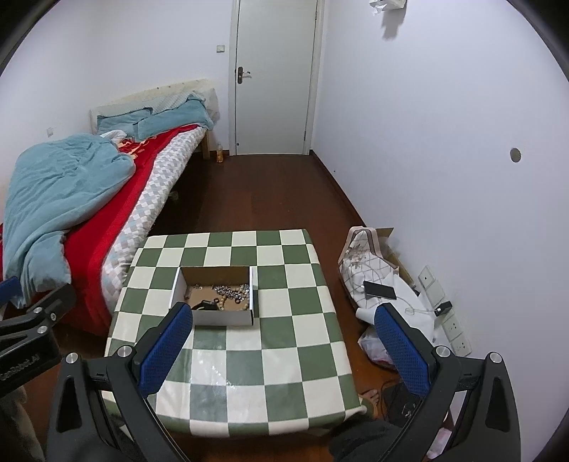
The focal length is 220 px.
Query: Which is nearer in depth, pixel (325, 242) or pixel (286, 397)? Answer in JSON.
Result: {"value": "pixel (286, 397)"}
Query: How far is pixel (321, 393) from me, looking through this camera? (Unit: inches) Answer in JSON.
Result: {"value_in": 14.1}
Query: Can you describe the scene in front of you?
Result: I'm in a white-walled room with a dark reddish-brown floor, facing a table with a green and white checkered cover that has an open box on it. A bed with red and blue bedding is along the left side, and a closed door is at the far end. Bags and other items sit on the right near some wall sockets, and black and blue gripper parts show at the lower edges of my view.
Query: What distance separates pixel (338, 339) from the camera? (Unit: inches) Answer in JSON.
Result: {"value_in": 17.8}
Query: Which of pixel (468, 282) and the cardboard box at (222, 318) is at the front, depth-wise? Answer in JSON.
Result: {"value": "cardboard box at (222, 318)"}
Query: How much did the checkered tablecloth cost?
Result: I can't tell its price from this photo.
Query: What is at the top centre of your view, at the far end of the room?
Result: A closed white door
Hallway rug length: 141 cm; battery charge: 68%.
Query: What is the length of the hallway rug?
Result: 141 cm
